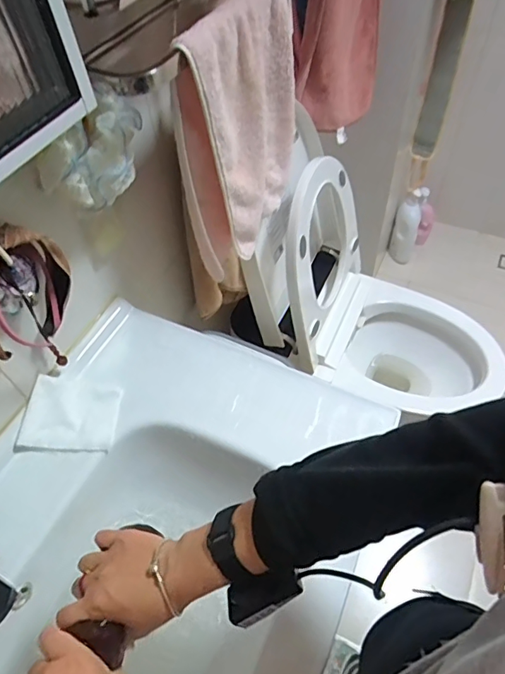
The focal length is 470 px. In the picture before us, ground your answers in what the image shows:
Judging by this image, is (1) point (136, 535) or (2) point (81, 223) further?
(2) point (81, 223)

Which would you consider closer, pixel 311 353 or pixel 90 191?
pixel 90 191

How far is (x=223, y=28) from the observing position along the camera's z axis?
1.683 ft

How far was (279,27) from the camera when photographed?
61.7 centimetres

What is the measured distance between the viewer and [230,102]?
583mm

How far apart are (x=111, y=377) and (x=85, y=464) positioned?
12.4 centimetres

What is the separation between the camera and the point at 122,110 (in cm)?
53.6

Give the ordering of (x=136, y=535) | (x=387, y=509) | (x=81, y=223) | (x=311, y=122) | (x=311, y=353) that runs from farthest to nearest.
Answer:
(x=311, y=353)
(x=311, y=122)
(x=81, y=223)
(x=136, y=535)
(x=387, y=509)

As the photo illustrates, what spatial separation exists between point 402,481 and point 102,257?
541 millimetres

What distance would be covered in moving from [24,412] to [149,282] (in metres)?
0.358

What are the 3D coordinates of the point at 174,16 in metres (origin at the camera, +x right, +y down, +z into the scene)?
(-0.102, -0.420, 0.591)

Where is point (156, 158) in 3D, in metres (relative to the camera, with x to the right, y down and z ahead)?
(-0.155, -0.291, 0.752)

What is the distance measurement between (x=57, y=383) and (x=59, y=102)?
1.302 ft

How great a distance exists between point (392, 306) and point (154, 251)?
2.378 ft

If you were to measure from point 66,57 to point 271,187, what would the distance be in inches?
18.06

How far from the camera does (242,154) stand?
2.127 feet

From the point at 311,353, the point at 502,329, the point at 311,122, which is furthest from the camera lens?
the point at 502,329

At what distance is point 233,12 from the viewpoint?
52.1 centimetres

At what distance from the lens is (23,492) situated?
0.621 m

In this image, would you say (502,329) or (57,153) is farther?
(502,329)

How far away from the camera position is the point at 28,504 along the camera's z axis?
0.617 m

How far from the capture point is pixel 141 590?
43.3 cm

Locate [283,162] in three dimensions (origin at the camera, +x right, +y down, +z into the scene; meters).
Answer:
(0.055, -0.306, 0.805)
